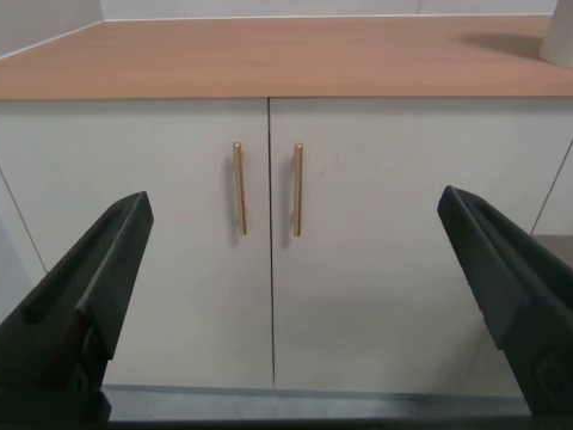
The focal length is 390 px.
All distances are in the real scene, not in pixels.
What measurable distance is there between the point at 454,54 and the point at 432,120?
164mm

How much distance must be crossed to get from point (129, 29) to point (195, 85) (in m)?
0.486

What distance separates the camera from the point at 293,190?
0.537 meters

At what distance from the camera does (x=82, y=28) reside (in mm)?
766

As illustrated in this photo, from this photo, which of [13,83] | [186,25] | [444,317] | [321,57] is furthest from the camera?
[186,25]

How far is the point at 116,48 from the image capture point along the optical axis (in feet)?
2.055

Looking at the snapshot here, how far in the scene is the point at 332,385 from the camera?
815 millimetres

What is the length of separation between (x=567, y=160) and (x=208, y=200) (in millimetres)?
475

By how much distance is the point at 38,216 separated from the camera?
1.855ft

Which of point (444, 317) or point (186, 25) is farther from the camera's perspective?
point (186, 25)

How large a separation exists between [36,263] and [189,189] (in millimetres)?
313

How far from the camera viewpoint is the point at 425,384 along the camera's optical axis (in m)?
0.809

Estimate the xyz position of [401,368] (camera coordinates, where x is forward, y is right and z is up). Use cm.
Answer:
(77.7, 22.8, -30.4)

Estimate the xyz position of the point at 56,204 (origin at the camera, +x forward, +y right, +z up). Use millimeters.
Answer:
(554, -337, 15)

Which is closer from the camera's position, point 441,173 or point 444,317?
point 441,173

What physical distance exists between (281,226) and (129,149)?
0.765 ft

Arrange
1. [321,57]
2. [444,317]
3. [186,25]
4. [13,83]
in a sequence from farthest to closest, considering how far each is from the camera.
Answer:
[186,25] > [444,317] > [321,57] > [13,83]

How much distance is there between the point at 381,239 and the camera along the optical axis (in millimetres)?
588

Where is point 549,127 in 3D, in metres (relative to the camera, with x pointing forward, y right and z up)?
(0.486, 0.320, 0.107)

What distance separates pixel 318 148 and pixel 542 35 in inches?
19.14

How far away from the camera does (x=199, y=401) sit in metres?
0.900

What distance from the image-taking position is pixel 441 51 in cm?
59.0

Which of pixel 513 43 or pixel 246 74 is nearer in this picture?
pixel 246 74
